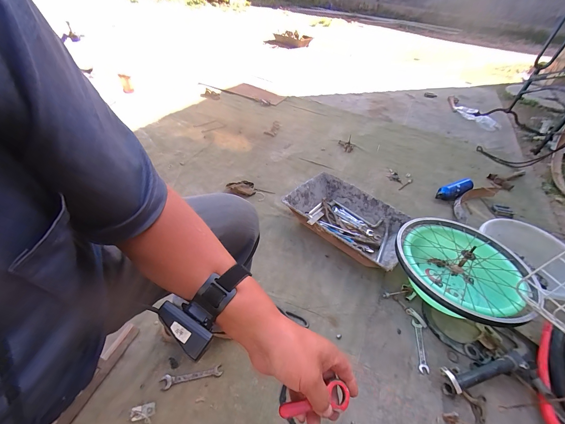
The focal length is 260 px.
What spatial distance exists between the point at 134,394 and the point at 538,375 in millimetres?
1032

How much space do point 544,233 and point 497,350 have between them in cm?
52.5

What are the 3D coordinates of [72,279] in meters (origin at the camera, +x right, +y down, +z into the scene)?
(-0.183, 0.058, 0.226)

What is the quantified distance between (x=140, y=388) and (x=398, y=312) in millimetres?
760

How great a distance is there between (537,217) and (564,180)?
41.3cm

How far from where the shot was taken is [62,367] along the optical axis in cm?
26.3

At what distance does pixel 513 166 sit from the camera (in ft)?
4.71

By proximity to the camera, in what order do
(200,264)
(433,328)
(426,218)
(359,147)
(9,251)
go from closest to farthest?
(9,251) < (200,264) < (433,328) < (426,218) < (359,147)

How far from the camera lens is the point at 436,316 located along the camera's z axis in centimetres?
84.6

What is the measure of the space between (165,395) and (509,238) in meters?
1.28

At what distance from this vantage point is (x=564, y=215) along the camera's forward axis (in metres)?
1.22

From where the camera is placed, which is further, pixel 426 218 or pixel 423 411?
pixel 426 218

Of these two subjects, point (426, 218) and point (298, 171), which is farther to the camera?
point (298, 171)

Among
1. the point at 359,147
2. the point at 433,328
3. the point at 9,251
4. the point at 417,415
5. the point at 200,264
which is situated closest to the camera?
the point at 9,251

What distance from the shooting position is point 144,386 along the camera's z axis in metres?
0.64

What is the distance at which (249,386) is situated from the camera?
0.67 meters

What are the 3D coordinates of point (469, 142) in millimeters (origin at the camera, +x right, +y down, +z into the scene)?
(1211, -448, 1677)

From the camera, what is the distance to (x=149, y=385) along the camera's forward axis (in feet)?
2.10

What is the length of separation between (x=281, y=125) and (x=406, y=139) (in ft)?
2.63

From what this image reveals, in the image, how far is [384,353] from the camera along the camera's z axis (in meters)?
0.75

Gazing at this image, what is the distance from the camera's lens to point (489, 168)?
142.3 cm

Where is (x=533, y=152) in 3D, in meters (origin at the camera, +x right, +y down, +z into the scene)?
(1.490, -0.354, 1.537)
